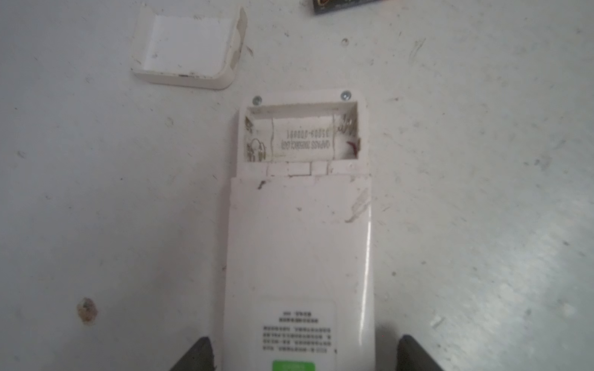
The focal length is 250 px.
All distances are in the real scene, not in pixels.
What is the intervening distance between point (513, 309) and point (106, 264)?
17.6 cm

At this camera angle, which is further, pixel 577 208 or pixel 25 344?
pixel 25 344

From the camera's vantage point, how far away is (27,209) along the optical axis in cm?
14.2

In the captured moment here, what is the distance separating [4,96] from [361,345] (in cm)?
23.6

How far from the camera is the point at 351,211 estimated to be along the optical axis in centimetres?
9.0

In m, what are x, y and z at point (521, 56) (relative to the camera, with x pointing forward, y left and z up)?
(0.104, -0.089, 0.048)

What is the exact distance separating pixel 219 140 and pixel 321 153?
0.051 metres

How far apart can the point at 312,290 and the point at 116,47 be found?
6.44 inches

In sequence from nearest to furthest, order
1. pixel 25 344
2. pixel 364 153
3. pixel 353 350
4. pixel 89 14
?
pixel 353 350 < pixel 364 153 < pixel 25 344 < pixel 89 14

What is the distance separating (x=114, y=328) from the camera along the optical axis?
0.385ft

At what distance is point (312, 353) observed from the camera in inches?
3.25

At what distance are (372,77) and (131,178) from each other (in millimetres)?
126

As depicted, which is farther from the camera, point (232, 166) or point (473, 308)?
point (232, 166)

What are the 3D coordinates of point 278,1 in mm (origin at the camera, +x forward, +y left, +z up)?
(134, 9, 85)

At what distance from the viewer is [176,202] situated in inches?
4.85

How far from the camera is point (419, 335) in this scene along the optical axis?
92mm

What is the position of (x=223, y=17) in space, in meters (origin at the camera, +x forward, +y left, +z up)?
(0.139, 0.038, 0.081)

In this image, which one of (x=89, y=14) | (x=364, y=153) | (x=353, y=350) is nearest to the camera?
(x=353, y=350)

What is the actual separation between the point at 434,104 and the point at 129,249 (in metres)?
0.153

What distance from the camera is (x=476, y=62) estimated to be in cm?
10.7

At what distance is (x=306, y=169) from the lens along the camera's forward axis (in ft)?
0.328

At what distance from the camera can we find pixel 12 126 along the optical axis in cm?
15.6

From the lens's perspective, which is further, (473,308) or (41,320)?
(41,320)
